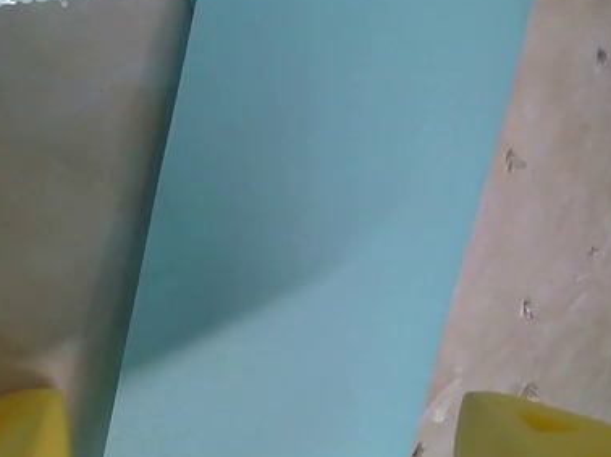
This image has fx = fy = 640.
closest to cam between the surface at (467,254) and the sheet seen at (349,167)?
sheet seen at (349,167)

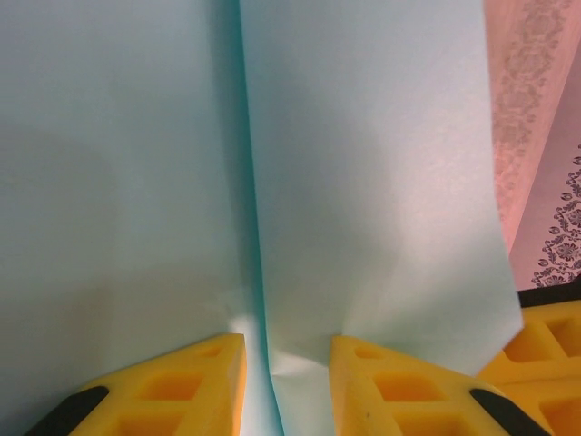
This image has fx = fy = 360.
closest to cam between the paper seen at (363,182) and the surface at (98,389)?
surface at (98,389)

